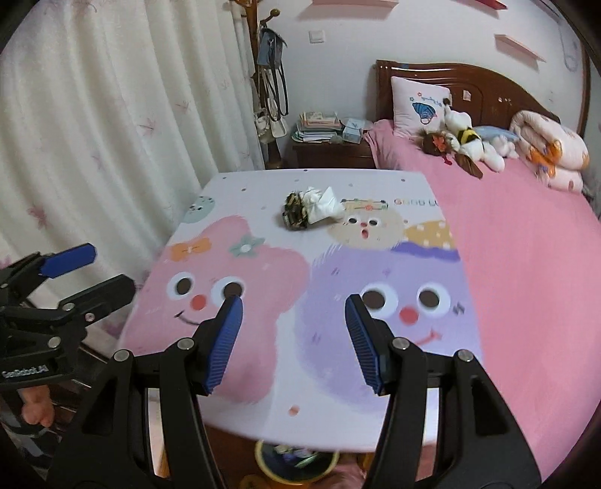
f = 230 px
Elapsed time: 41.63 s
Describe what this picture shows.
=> Black robot grippers with blue fingertips are in front of a cartoon-printed table holding crumpled items, in a bedroom with a pink bed and pale curtains.
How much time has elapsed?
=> The elapsed time is 41.63 s.
Pick the farther one: the dark crumpled wrapper located at (296, 211) or the point at (301, 115). Reply in plain English.
=> The point at (301, 115), it's more distant.
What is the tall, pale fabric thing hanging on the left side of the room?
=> A curtain
distance from camera to the table located at (263, 410), in centimetres? Reply in plain English.
=> About 25.6 cm.
Which of the white crumpled tissue located at (320, 205) and the point at (330, 333) is the camera farther from? Reply in plain English.
=> The farther one is the white crumpled tissue located at (320, 205).
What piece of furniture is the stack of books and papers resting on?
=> The dark wooden nightstand
If you stretched a string from the dark crumpled wrapper located at (296, 211) straight to the point at (198, 99), how long would it be, in centimetres? Reply in plain English.
=> Just about 61.0 cm.
